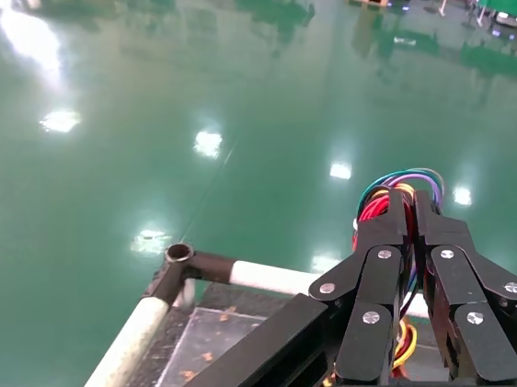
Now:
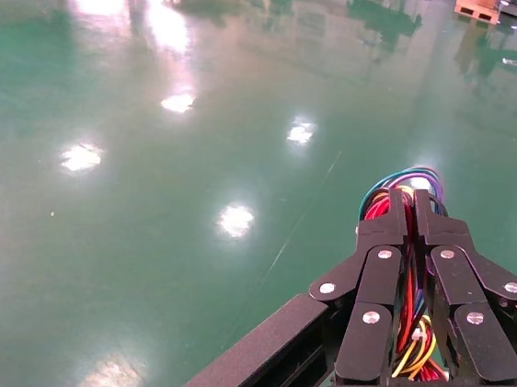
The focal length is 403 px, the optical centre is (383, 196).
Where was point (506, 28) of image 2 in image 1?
[398, 10]
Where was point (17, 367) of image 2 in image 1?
out of view
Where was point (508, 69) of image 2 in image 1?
[406, 49]
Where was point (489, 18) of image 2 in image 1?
[379, 1]
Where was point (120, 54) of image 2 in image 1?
out of view
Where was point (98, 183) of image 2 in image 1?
out of view
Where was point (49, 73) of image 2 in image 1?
out of view
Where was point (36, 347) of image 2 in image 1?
out of view
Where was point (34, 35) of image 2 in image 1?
out of view
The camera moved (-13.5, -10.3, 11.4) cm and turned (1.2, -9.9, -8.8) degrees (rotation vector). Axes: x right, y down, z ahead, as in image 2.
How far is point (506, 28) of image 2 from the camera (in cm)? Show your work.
Match in image 1: (398, 10)
Lens distortion: small
With the camera's turn undone = (398, 10) rotated by (-1.2, 9.9, 8.8) degrees = (497, 25)
Shift in x = 497 - 506 = -9 px, too small to triangulate
Depth ≈ 580.3 cm
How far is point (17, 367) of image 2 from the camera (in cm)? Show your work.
Match in image 1: out of view, so can't triangulate
Depth ≈ 111.5 cm
